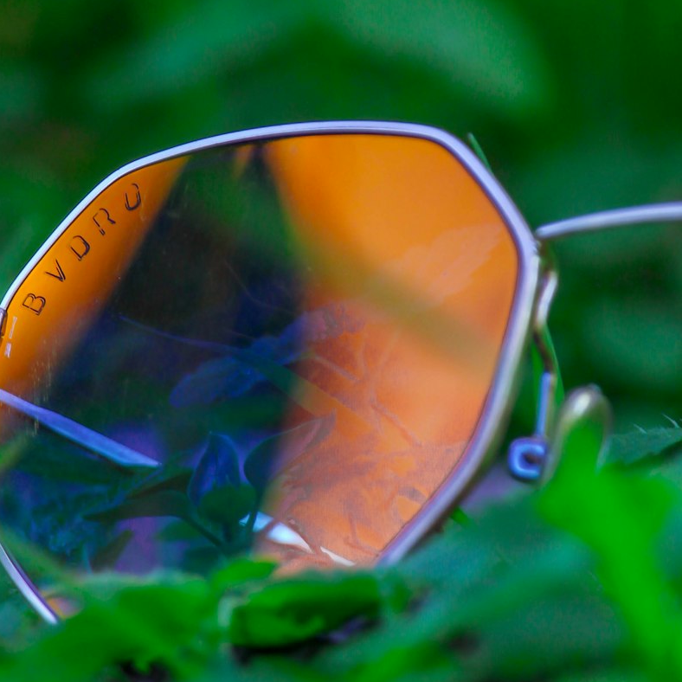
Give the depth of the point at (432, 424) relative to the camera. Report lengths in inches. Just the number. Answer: 6.9
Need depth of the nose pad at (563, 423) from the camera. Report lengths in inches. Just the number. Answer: 6.2
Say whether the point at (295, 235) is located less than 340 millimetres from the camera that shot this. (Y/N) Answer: Y.
